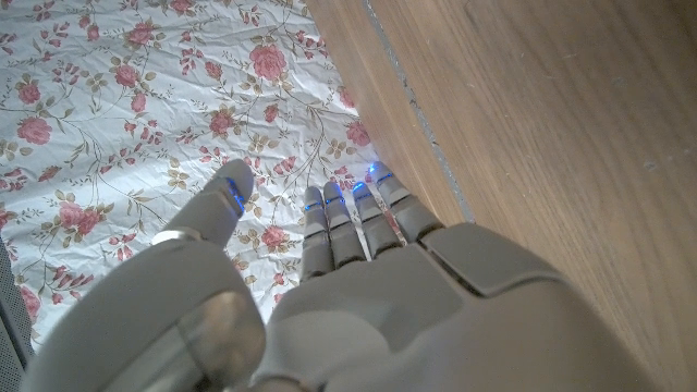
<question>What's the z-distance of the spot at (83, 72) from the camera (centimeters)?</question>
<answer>55.8 cm</answer>
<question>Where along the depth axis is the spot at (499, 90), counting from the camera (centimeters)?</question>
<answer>19.4 cm</answer>
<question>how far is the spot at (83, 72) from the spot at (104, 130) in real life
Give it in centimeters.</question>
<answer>12.8 cm</answer>
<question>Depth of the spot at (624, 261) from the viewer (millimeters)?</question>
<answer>162 mm</answer>
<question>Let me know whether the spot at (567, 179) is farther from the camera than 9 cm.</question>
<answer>yes</answer>
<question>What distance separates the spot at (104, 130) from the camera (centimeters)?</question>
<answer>56.1 cm</answer>
